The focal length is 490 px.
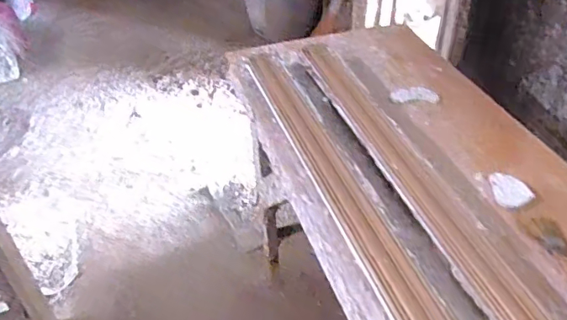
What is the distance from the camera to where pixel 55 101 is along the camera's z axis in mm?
2699

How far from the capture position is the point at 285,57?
54.36 inches

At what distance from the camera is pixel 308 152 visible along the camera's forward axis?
1086 millimetres

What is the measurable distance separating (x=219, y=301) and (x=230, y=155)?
79.3cm

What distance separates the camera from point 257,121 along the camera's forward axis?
4.164 ft

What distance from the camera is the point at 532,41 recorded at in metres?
1.700

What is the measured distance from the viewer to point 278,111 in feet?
3.932

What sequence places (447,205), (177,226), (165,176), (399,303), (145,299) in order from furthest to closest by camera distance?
(165,176), (177,226), (145,299), (447,205), (399,303)

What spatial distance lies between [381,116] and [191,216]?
1143mm

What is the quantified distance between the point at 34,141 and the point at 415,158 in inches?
80.26

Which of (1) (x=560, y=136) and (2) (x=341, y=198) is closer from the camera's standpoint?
(2) (x=341, y=198)

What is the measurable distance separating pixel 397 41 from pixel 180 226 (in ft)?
3.676

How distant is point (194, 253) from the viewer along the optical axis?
6.280ft

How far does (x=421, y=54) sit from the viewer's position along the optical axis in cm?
147.8

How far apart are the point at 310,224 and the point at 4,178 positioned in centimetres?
184.6

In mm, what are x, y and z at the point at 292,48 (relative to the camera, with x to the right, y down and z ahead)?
(26, -324, 1427)

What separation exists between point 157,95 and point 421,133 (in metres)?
1.863

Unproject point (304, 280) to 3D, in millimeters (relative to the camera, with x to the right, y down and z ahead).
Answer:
(76, 445, 1809)

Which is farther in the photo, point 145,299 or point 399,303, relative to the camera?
point 145,299

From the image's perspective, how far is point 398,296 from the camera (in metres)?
0.818

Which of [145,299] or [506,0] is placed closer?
[145,299]

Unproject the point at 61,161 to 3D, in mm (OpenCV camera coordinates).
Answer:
(-1059, 6, 2346)

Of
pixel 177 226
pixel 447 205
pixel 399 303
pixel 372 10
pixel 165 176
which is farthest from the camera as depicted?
pixel 372 10
